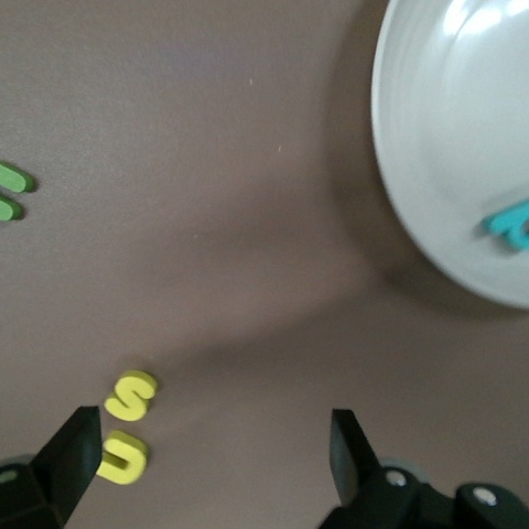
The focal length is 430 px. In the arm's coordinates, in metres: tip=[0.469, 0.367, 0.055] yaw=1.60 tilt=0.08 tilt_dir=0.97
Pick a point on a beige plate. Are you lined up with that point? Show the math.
Beige plate: at (465, 132)
Where the gripper would land: (217, 361)
Gap right in the image ≈ 0.122 m
Gap up in the image ≈ 0.115 m
Image right, in the arm's axes = (cos(yaw), sin(yaw)) = (cos(1.60), sin(1.60)) = (-0.029, 1.000)
Image up, in the arm's axes = (-sin(yaw), cos(yaw)) = (-1.000, -0.029)
Move = gap right · image right + gap up · image up = 0.122 · (-0.029, 1.000) + 0.115 · (-1.000, -0.029) = (-0.119, 0.119) m
New position = tip + move = (0.469, 0.367) + (-0.119, 0.119) = (0.350, 0.486) m
Distance to move = √((-0.119)² + 0.119²) = 0.168 m
Lined up (within 0.02 m)? 0.168 ≥ 0.02, so no
